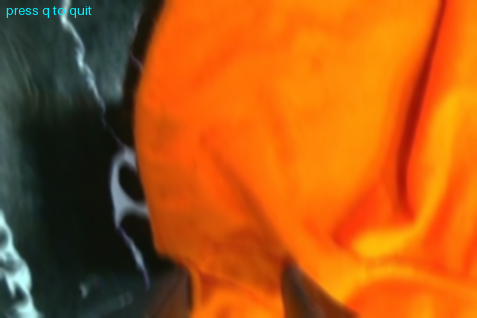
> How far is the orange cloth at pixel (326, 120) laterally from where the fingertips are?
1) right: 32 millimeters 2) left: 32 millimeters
1) right: 32 millimeters
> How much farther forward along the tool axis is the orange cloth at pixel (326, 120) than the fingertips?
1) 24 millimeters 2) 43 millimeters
2) 43 millimeters
